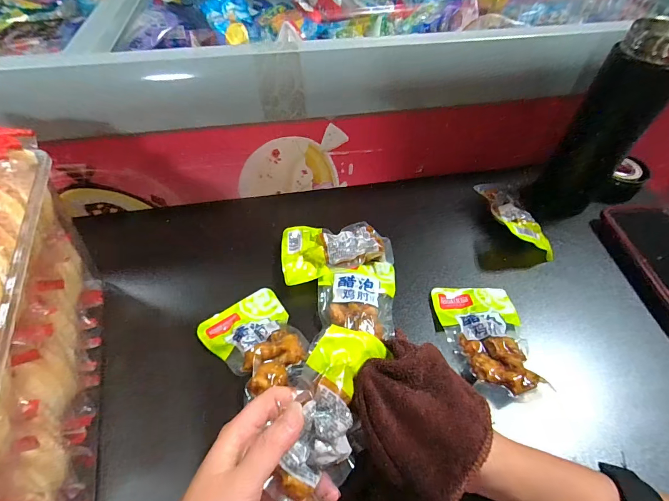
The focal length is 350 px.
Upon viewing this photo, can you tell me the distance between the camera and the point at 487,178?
0.481 m

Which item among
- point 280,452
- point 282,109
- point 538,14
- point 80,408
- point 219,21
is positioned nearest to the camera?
point 280,452

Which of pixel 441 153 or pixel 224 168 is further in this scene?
pixel 441 153

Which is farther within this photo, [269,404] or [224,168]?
[224,168]

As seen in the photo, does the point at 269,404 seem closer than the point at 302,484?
No

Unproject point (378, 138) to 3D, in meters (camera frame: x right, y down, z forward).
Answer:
(0.056, -0.142, 0.440)

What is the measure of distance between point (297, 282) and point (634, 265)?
1.235 ft

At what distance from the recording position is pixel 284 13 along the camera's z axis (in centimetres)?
73.9

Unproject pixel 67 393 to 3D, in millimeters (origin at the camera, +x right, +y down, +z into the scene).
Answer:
(-208, 112, 272)

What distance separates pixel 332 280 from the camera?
14.31 inches

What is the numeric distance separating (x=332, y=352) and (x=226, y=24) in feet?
2.123

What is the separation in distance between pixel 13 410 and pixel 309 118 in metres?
0.344

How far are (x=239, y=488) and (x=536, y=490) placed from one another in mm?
182

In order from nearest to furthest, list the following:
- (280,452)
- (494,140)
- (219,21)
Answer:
(280,452) < (494,140) < (219,21)

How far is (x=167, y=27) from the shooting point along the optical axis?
0.607 metres

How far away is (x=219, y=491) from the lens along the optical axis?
19.6 centimetres

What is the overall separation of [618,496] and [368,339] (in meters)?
0.177

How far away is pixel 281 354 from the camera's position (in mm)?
306

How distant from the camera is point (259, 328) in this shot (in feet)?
1.070

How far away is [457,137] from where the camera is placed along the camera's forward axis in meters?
0.462

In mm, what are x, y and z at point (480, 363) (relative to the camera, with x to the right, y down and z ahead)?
(129, 101, 309)

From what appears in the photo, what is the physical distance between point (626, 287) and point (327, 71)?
402mm

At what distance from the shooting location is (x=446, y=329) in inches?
13.42
